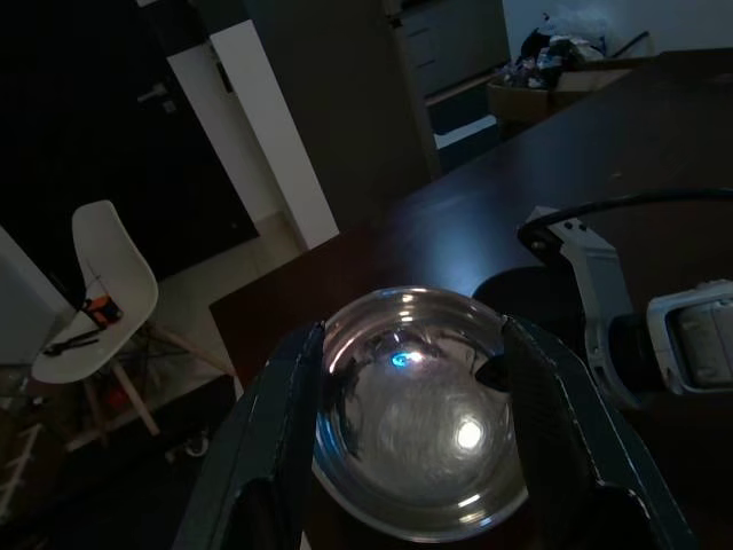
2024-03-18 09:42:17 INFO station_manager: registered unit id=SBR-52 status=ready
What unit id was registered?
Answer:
The registered unit id is SBR-52.
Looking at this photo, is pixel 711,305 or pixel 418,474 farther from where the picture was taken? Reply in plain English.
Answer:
Pixel 418,474 is farther.
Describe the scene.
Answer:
A dimly lit room is seen at a tilt, with a shiny metal bowl on a dark table between two dark gripper fingers. Part of a robotic device with a black cable is on the right, and a white chair with wooden legs stands on the left. An open cardboard box full of items is in the background.
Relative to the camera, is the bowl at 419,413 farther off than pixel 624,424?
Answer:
yes
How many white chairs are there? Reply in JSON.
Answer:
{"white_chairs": 1}
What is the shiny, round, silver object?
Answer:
It is a metal bowl.
